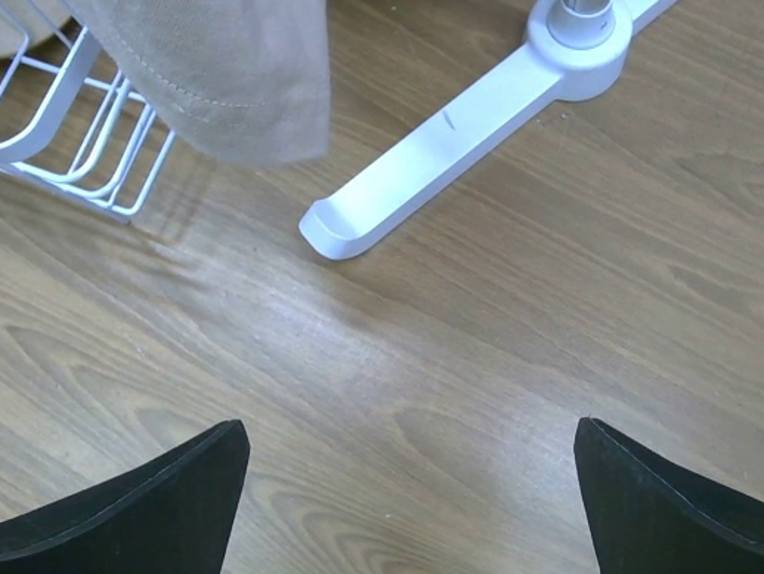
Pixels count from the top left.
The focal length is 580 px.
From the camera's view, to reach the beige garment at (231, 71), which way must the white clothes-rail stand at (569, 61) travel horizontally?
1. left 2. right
1.

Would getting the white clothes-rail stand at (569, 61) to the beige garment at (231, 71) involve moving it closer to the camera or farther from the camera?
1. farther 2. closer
2.

